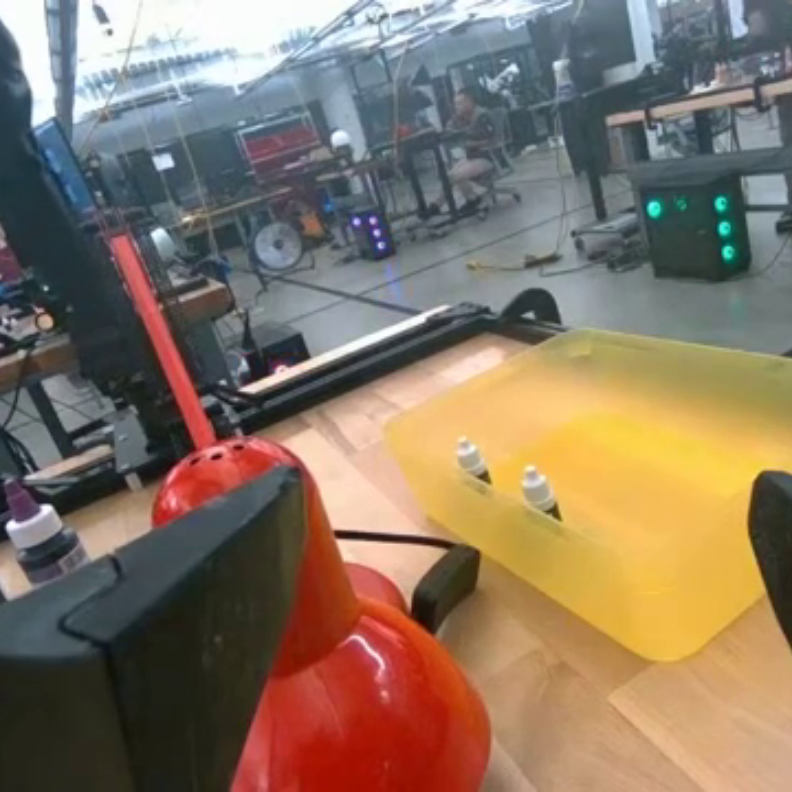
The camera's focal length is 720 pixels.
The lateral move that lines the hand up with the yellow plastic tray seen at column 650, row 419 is 0.12 m to the right.
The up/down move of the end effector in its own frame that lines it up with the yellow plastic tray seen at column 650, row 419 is 0.14 m down.
